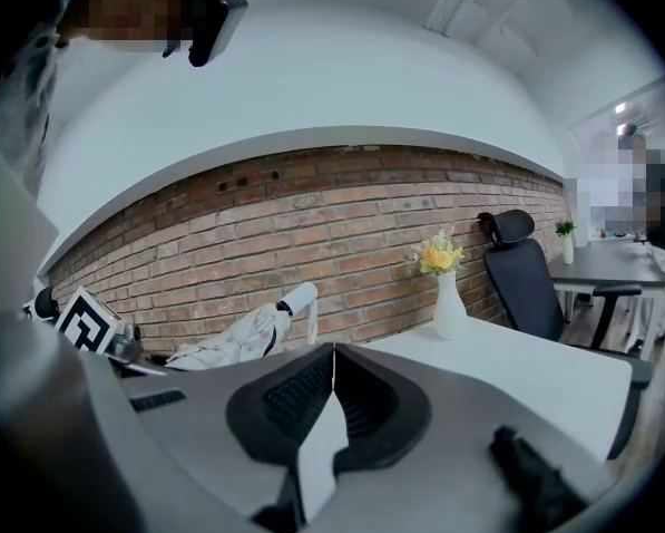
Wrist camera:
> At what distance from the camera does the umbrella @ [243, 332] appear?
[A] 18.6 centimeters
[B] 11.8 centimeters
[A] 18.6 centimeters
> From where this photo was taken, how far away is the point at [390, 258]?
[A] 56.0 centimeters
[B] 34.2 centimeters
[A] 56.0 centimeters
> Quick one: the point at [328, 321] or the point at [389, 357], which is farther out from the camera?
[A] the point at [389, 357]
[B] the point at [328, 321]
[B] the point at [328, 321]
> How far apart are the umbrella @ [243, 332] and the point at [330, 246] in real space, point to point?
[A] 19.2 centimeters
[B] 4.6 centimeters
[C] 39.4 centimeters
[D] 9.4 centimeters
[C] 39.4 centimeters
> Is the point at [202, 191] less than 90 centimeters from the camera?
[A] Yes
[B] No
[A] Yes
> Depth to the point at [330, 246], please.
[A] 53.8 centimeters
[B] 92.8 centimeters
[A] 53.8 centimeters
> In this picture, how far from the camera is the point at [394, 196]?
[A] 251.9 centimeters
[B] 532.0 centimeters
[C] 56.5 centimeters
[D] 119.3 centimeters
[C] 56.5 centimeters
